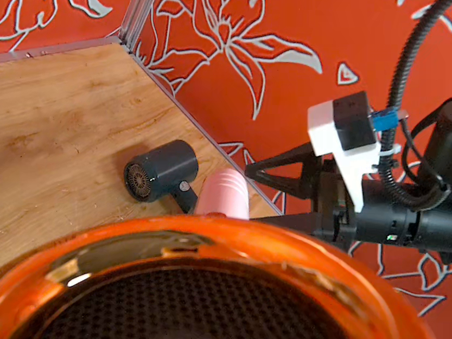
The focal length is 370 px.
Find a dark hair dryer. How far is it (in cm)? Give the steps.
Location: (161, 168)
Edge pixels: (123, 174), (196, 177)
Size in pixels = sqrt((196 - 123)^2 + (177 - 174)^2) = 73 px
Actual size ≈ 11.2 cm
Depth = focal length * actual size / size in pixels = 370 * 11.2 / 73 = 56.8 cm
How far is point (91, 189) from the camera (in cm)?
50.9
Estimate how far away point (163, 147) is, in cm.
55.7
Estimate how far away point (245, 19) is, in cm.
66.2
